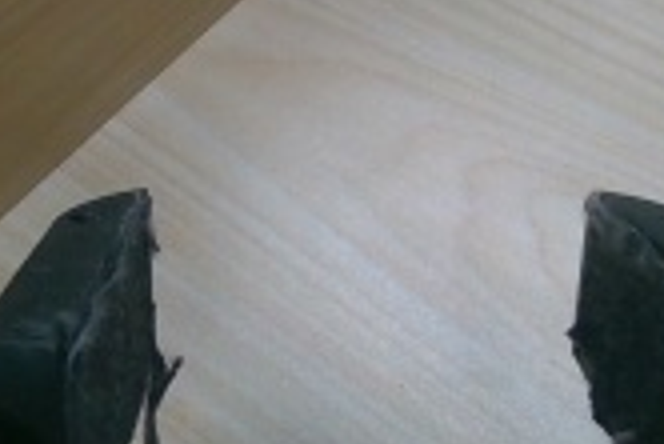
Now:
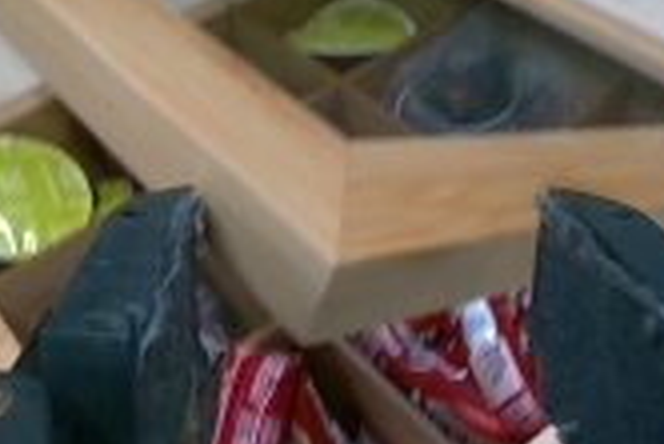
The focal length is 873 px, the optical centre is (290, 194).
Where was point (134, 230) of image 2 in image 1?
on the gripper
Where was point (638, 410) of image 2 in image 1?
on the gripper
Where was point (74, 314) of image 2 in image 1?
on the gripper
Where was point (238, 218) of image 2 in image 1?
moved
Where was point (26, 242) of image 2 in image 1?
out of view
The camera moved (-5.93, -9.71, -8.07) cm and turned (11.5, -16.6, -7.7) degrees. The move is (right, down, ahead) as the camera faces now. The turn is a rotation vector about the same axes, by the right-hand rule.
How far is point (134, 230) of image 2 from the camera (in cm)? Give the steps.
Same point in image 1: it moves with the camera, so can't triangulate
Depth by eye ≈ 9.0 cm
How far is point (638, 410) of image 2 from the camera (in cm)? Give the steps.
Same point in image 1: it moves with the camera, so can't triangulate
Depth by eye ≈ 7.6 cm
